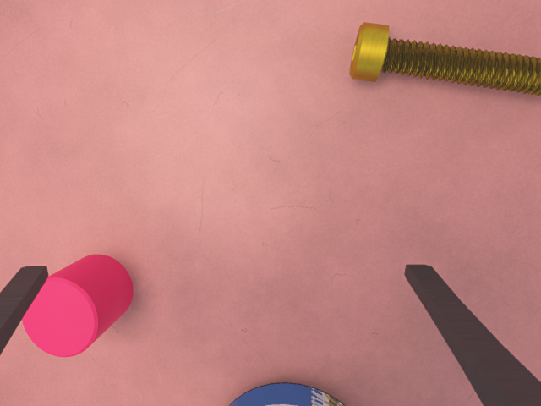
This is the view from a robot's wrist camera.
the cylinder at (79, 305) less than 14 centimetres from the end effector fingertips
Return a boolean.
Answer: True
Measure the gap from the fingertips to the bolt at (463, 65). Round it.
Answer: Roughly 10 centimetres
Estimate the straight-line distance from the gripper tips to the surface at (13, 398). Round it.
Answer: Roughly 15 centimetres
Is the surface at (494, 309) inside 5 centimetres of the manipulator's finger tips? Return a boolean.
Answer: False
